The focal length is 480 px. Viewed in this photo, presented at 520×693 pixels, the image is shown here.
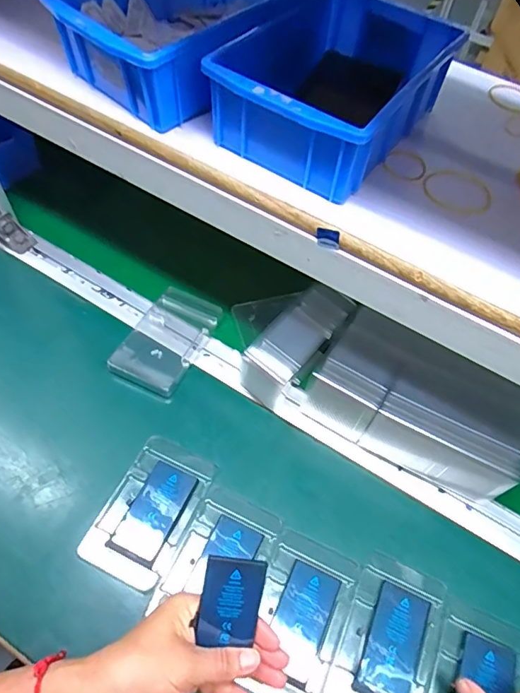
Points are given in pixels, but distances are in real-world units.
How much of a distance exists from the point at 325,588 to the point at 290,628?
45 mm

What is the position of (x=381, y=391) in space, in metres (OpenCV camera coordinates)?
(0.117, 0.044, 0.453)

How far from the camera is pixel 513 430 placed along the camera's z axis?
0.426 m

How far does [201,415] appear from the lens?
1.659ft

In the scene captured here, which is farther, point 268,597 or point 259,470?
point 259,470

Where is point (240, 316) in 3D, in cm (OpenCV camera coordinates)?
(-2.4, -3.7, 58.0)

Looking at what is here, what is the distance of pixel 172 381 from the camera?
1.716ft

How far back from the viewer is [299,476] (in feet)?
1.549

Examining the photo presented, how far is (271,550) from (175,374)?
21.2cm

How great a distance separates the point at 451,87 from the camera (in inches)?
18.18

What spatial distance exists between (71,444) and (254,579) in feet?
0.784

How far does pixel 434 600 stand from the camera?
0.412m

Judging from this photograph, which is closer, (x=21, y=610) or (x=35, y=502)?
(x=21, y=610)

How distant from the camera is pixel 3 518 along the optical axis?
0.438 metres

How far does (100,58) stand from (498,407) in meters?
0.457

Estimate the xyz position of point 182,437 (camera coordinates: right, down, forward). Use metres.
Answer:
(-0.079, 0.094, 0.487)

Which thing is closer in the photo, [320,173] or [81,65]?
[320,173]

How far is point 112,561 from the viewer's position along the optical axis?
41.7cm

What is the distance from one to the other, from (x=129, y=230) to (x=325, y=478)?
581mm

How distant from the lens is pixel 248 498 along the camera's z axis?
0.454 metres
